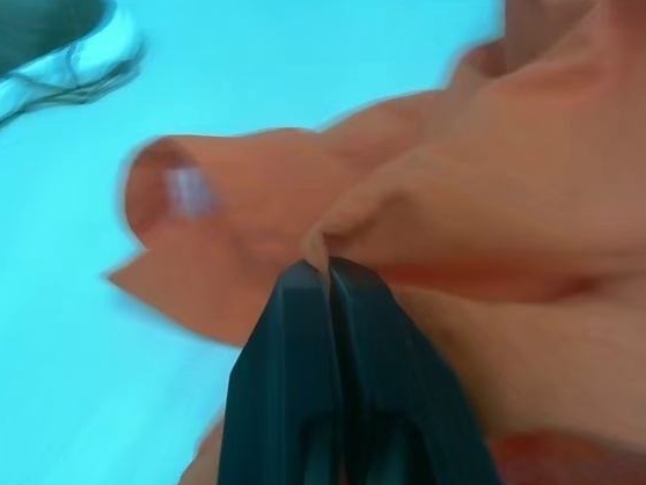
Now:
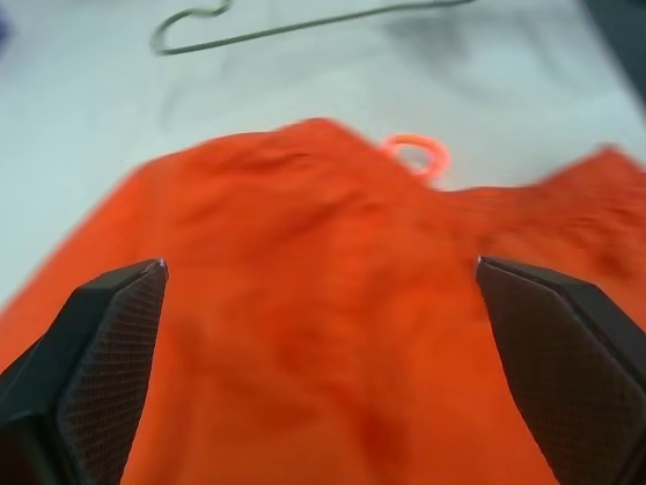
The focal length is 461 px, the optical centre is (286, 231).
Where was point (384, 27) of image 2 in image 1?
out of view
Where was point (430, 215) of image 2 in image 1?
out of view
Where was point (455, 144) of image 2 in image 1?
out of view
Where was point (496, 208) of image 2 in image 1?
out of view
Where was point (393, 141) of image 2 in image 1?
out of view
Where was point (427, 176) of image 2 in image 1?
out of view
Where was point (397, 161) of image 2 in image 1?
out of view
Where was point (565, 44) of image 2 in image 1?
out of view
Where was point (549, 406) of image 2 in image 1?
on the gripper
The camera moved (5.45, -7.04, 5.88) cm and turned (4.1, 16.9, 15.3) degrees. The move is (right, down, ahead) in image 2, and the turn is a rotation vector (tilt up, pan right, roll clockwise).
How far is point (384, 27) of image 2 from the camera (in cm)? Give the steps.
In image 1: out of view, so can't triangulate
Depth by eye ≈ 42.0 cm
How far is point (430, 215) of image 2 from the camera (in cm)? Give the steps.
In image 1: out of view, so can't triangulate
Depth by eye ≈ 24.9 cm
